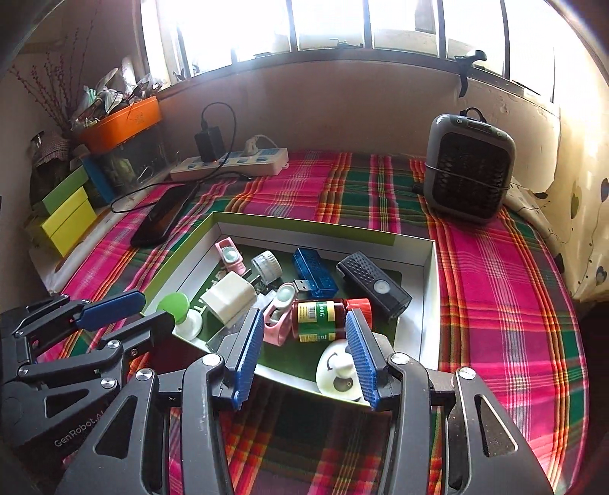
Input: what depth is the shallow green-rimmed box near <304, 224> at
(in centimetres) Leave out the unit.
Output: 22.7
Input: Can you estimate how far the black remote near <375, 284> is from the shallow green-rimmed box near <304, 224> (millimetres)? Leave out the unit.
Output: 91
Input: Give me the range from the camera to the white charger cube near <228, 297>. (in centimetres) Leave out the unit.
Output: 18.5
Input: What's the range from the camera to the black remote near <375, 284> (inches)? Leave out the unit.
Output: 7.0
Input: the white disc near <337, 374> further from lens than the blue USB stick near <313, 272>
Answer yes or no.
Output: No.
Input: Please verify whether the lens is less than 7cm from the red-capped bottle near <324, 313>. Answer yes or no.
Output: No.
